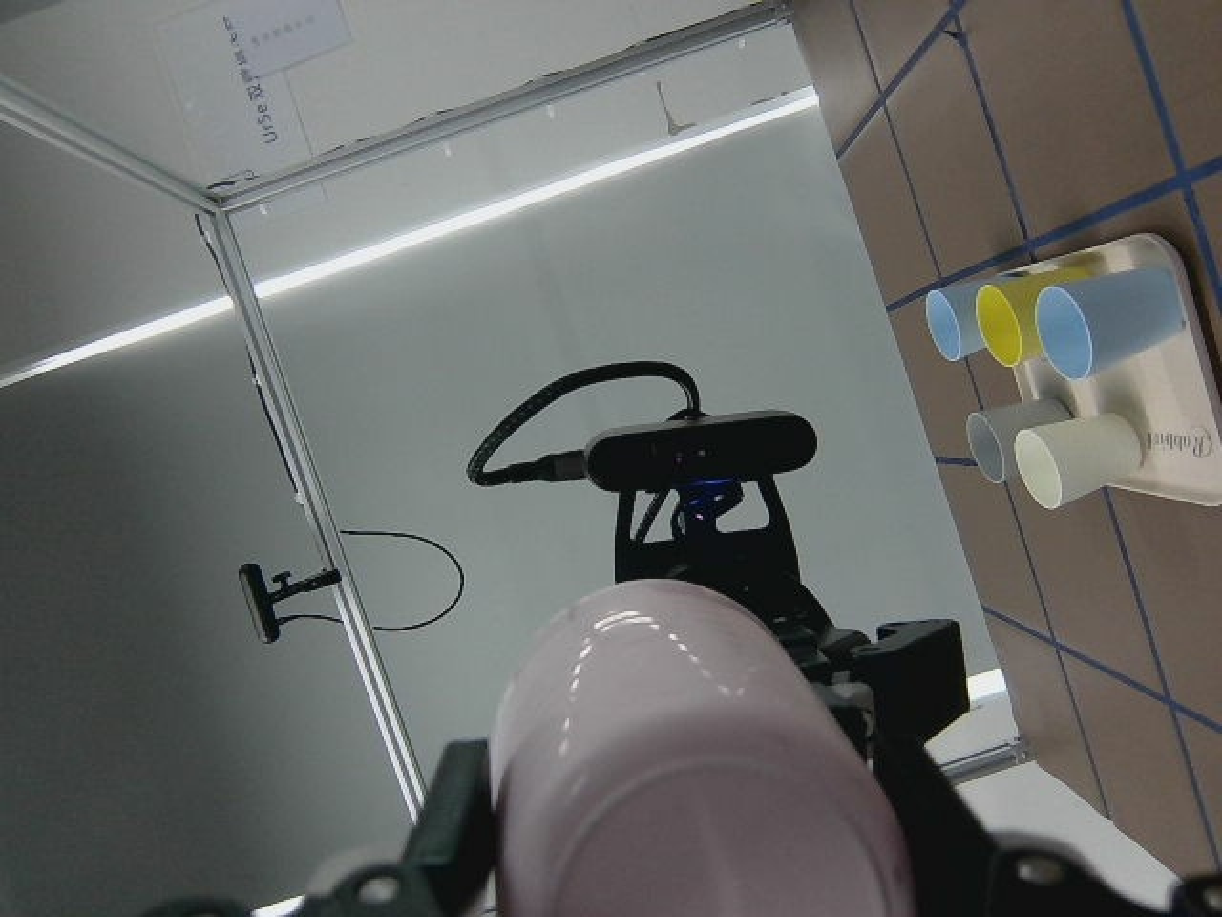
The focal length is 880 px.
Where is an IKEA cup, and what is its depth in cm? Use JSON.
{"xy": [1066, 459], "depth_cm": 79.2}
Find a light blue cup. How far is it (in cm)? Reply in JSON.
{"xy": [1096, 323], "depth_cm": 64.9}
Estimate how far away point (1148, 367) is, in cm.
72.9
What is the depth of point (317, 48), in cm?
232.0
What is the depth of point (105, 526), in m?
2.379
